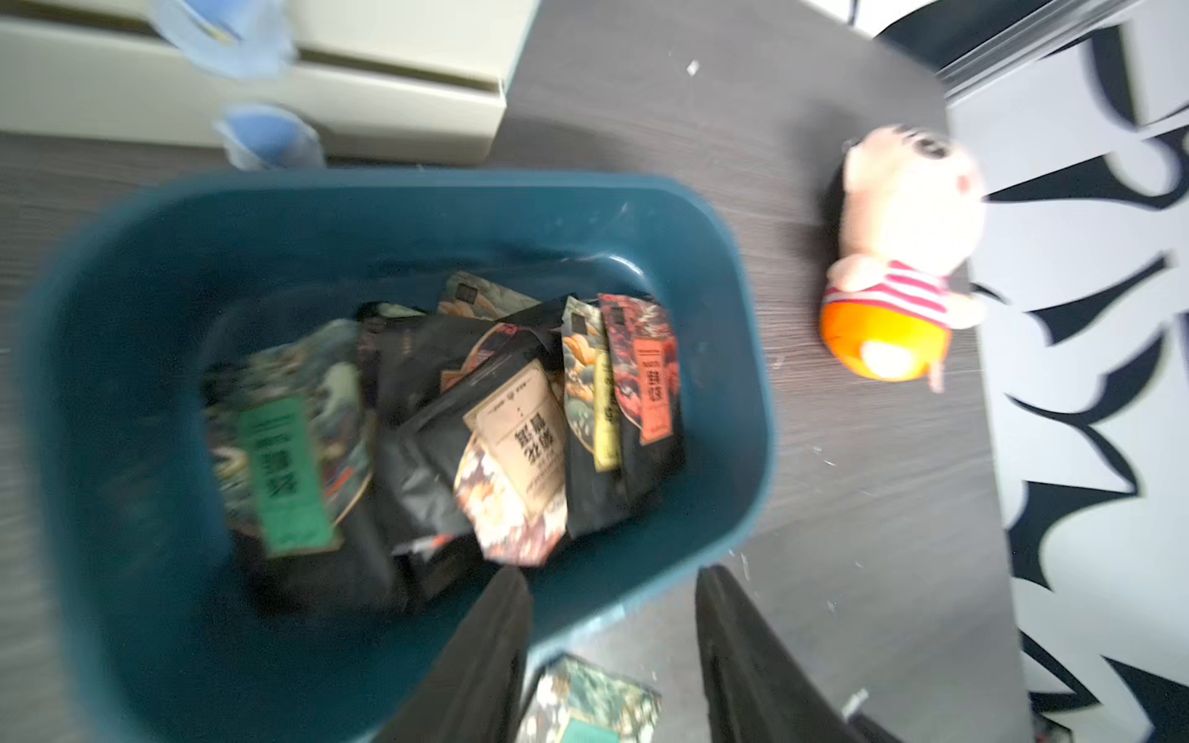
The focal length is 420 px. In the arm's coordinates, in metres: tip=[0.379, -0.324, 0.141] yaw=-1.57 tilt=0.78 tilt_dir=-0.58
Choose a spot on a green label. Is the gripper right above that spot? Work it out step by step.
Green label: at (283, 470)
Spot straight below the gripper: (512, 530)
Offset right in the image ~ -0.074 m
Offset up in the image ~ 0.023 m
Image right, in the arm's axes = (cos(yaw), sin(yaw)) = (cos(-1.57), sin(-1.57)) = (0.001, -1.000)
Image up, in the arm's axes = (-sin(yaw), cos(yaw)) = (1.000, 0.001)
Move = offset right * image right + offset up * image up = -0.074 * (0.001, -1.000) + 0.023 * (1.000, 0.001) = (0.023, 0.074) m
Goal = tip + move = (0.379, -0.324) + (0.023, 0.074) = (0.402, -0.250) m
Distance to move = sqrt(0.023**2 + 0.074**2) = 0.077 m
Lined up (within 0.02 m)? 0.077 >= 0.02, so no
